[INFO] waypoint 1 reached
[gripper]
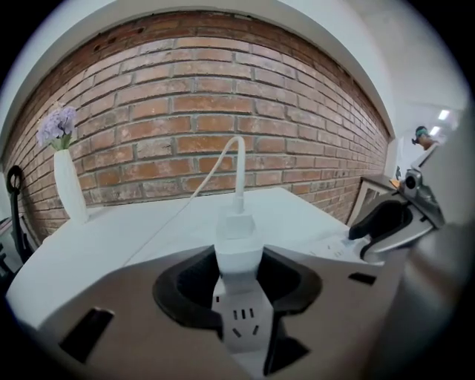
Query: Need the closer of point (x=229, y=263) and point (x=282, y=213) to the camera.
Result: Closer: point (x=229, y=263)
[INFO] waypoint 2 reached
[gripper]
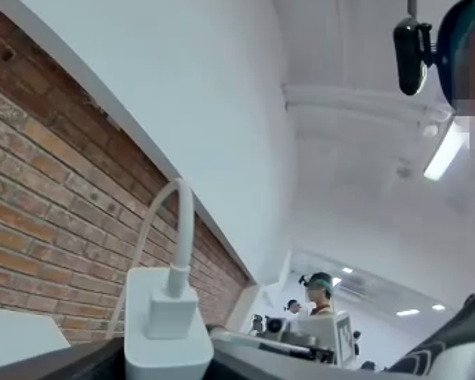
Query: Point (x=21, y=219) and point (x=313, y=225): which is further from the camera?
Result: Looks like point (x=313, y=225).
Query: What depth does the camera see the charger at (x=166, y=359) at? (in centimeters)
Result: Maybe 5.7 centimetres.
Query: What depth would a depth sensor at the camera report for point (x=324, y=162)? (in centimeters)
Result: Its depth is about 290.9 centimetres.
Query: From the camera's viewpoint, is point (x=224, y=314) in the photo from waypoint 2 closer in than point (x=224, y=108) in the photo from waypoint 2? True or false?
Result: false
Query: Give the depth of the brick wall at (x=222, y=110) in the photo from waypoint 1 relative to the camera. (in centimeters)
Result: 28.6 centimetres from the camera.
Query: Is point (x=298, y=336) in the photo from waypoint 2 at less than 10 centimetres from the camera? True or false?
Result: false
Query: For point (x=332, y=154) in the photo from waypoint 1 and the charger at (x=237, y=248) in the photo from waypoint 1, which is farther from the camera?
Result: The more distant is point (x=332, y=154) in the photo from waypoint 1.
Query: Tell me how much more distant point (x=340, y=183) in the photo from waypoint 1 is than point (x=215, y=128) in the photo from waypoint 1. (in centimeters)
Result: 27.4 centimetres more distance.
